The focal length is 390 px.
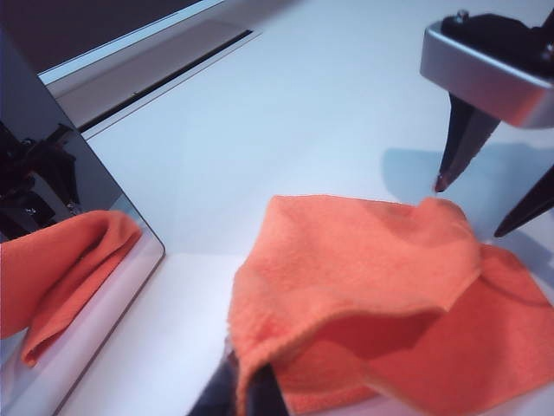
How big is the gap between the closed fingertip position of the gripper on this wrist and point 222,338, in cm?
17.3

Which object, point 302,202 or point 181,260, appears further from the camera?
point 181,260

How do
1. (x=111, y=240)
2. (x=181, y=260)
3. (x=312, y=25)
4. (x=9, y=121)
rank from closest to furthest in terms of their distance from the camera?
(x=9, y=121)
(x=111, y=240)
(x=181, y=260)
(x=312, y=25)

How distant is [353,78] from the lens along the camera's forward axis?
0.520m

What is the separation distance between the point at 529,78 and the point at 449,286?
109 mm

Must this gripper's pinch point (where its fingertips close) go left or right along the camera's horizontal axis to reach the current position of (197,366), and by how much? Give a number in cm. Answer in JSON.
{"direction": "left", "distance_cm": 4.5}

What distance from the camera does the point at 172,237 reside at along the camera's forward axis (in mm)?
324

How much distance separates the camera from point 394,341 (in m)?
0.219

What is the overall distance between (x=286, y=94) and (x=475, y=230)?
0.935ft

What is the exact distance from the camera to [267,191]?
1.189 ft

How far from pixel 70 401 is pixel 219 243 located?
0.141 meters

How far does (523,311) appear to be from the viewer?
25.3 centimetres

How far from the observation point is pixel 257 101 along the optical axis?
48.3 cm

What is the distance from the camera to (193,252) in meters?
0.311

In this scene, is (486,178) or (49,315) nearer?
(49,315)

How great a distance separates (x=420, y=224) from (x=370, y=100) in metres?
0.258

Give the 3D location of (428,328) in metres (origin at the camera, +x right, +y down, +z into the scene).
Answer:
(0.083, 0.069, 0.228)

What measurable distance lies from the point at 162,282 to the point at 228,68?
1.177 feet

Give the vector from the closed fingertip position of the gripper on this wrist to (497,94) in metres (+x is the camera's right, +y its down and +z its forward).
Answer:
(0.098, -0.085, 0.069)

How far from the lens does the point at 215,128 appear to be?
17.34 inches

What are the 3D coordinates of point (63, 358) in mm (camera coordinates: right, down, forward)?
(-135, 91, 242)

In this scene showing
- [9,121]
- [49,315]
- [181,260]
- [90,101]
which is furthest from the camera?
[90,101]

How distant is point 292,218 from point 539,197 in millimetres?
143

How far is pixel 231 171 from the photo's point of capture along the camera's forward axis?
0.385 metres

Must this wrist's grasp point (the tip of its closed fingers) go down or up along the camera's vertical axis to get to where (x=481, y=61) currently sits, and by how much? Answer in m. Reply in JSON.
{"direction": "up", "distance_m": 0.098}

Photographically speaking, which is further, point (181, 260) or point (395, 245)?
point (181, 260)

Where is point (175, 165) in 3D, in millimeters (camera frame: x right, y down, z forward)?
(-109, -43, 393)
